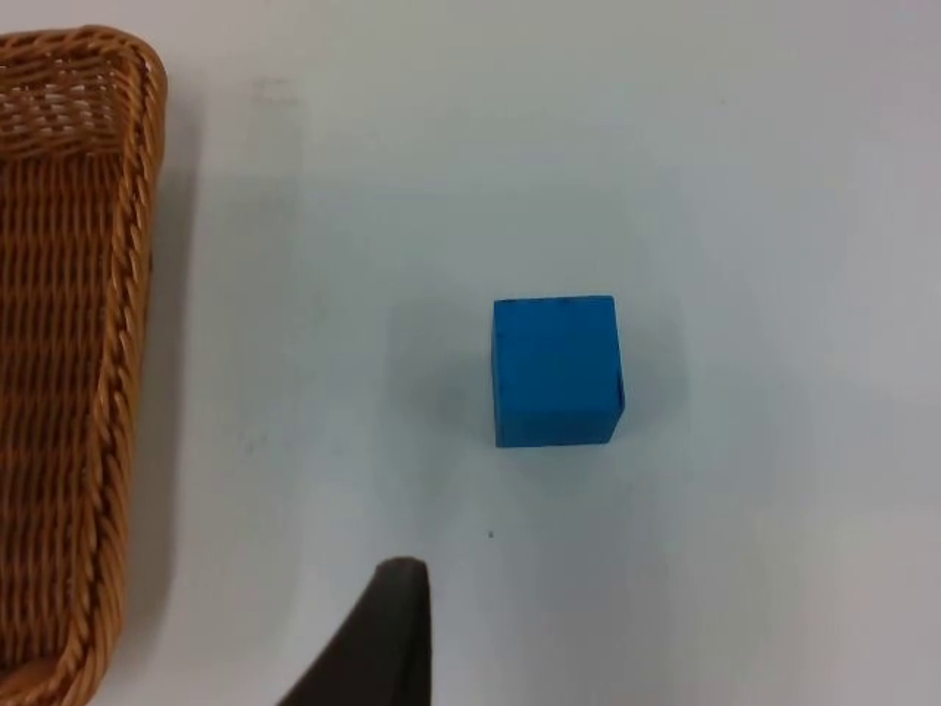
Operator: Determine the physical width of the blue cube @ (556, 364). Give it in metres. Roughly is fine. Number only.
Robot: 0.05
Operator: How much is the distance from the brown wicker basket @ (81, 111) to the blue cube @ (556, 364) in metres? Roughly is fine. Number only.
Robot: 0.26
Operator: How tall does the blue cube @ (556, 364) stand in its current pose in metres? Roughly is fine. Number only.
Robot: 0.05
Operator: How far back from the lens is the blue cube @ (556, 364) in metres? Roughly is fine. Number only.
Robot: 0.35
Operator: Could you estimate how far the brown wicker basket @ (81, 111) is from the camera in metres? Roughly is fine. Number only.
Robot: 0.43
